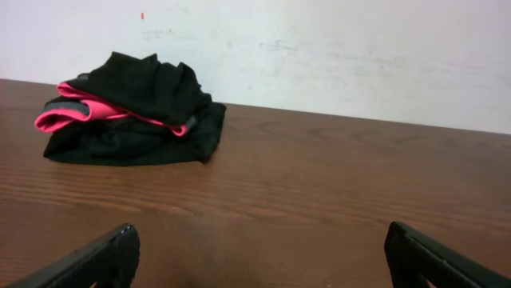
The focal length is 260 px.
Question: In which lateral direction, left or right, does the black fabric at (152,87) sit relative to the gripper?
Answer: left

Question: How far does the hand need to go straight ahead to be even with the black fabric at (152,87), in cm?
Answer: about 29.7 cm

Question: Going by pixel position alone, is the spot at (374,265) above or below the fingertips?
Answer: below

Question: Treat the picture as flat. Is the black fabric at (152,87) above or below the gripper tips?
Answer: above

